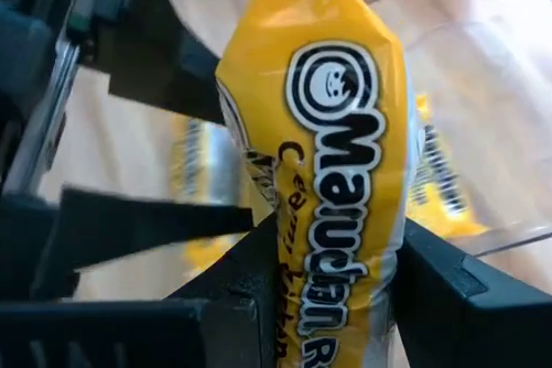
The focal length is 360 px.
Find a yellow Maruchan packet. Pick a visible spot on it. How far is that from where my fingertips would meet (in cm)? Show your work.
Where the fingertips would meet: at (340, 230), depth ≈ 10.9 cm
Yellow Maruchan packet: at (316, 96), depth ≈ 7.0 cm
Forward = object depth − fingertip depth = 7.0 − 10.9 = -3.9 cm
Right of the fingertips ≈ -0.8 cm
Down from the fingertips ≈ -3.3 cm
Distance = √(forward² + right² + down²) = √((-3.9)² + (-0.8)² + (-3.3)²) = 5.2 cm
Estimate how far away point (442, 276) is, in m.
0.07
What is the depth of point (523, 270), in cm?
29.7
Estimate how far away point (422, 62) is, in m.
0.38
